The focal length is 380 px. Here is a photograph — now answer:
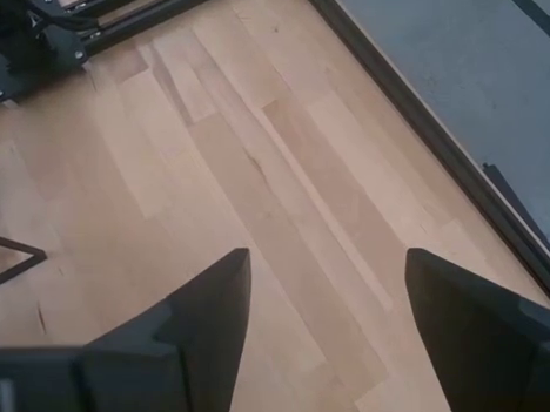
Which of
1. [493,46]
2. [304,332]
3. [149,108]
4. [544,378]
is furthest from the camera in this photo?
[493,46]

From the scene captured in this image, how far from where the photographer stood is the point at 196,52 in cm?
52.2

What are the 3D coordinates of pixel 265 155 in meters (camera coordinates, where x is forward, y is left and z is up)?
(0.472, 0.012, 0.062)

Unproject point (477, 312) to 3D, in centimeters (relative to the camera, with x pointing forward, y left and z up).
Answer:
(6.7, -3.6, -1.9)

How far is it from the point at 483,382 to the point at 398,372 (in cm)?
36.8

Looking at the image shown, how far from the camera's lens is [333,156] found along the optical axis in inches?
18.43

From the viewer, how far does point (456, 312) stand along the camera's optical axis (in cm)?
7.4

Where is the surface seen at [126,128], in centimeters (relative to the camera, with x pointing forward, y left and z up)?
(49.0, 18.7, 9.8)

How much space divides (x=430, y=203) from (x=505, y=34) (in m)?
1.566

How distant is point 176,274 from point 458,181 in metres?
0.346

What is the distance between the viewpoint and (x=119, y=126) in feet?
1.614

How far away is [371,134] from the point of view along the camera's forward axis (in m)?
0.475

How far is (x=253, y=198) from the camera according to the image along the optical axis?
1.493 ft

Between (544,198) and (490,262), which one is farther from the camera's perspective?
(544,198)

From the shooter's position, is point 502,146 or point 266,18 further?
point 502,146

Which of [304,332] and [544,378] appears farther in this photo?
[304,332]

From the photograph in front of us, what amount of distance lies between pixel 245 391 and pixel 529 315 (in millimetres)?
379

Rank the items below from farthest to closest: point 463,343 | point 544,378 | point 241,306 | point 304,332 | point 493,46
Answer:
point 493,46
point 304,332
point 241,306
point 463,343
point 544,378

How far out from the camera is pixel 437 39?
5.188ft

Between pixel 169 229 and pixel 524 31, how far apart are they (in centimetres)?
181.8

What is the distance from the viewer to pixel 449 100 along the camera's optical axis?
1492 millimetres

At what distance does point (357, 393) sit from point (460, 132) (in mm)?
1323

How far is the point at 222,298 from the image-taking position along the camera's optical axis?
0.274ft
